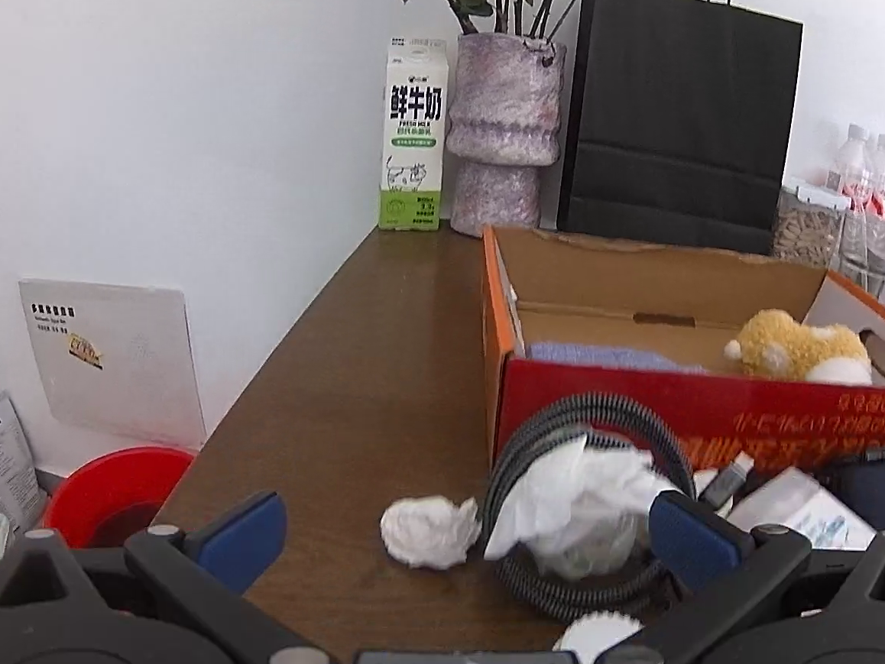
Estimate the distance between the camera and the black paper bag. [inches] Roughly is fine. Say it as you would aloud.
twenty-two inches
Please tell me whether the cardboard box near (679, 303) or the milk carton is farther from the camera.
the milk carton
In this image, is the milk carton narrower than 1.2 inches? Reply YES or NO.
NO
